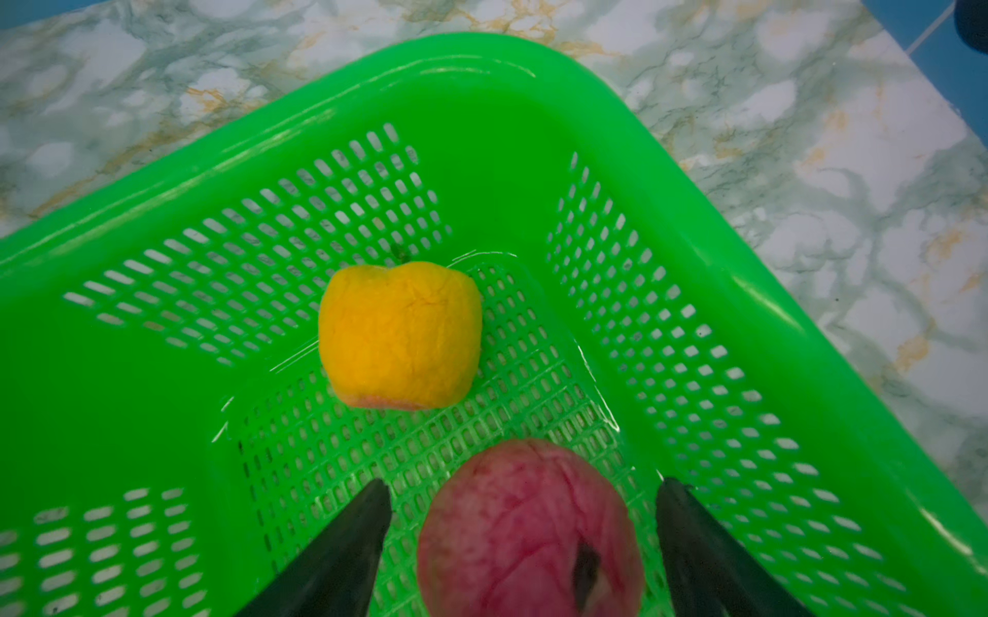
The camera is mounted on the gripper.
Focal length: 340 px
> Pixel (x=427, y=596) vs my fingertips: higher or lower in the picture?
lower
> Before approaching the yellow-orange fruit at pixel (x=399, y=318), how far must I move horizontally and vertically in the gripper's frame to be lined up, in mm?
left: 44 millimeters, then up: 23 millimeters
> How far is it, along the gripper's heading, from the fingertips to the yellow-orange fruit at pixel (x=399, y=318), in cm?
approx. 5.1 centimeters
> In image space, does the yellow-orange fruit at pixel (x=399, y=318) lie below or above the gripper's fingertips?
above
